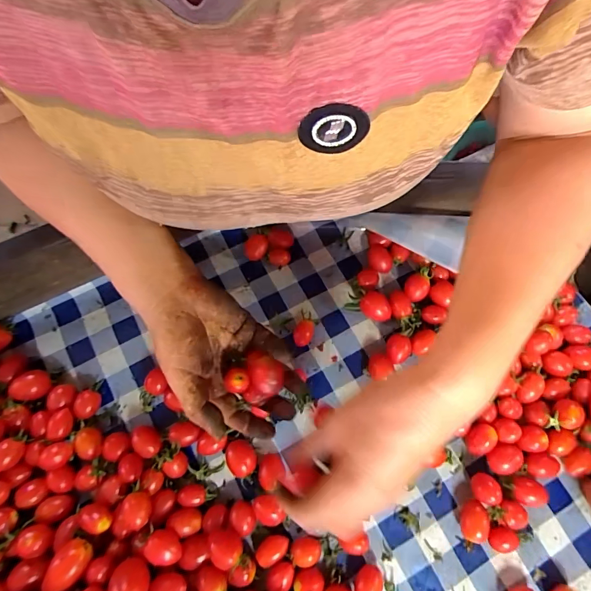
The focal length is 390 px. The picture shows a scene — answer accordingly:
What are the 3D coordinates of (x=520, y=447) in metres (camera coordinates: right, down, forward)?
(0.212, 0.142, 0.348)

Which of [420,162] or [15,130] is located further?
[15,130]

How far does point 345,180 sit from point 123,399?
0.314 meters

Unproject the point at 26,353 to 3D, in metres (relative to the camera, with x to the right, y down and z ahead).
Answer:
(-0.268, 0.059, 0.410)

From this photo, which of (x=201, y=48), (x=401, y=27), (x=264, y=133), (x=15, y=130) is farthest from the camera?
(x=15, y=130)

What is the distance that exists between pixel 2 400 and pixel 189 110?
0.340m

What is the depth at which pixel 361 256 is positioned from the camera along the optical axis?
0.438 m

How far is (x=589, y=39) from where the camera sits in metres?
0.172

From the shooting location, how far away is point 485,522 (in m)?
0.328

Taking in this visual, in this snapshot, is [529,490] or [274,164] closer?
[274,164]

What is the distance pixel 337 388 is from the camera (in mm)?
391

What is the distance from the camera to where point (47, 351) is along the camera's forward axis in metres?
0.416

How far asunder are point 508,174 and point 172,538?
388 mm

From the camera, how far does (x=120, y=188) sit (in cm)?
25.9

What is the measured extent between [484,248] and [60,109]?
258 millimetres

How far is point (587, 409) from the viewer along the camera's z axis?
0.350m

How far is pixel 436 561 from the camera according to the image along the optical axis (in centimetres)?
33.7

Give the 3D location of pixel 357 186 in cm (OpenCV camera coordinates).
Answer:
(4.0, -6.8, 24.2)

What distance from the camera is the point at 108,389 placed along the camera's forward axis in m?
0.402

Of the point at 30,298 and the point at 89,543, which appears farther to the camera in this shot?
the point at 30,298

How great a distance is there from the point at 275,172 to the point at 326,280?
20.7 centimetres

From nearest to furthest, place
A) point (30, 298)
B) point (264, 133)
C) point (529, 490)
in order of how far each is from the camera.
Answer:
point (264, 133)
point (529, 490)
point (30, 298)

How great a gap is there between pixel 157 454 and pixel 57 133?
0.280 meters
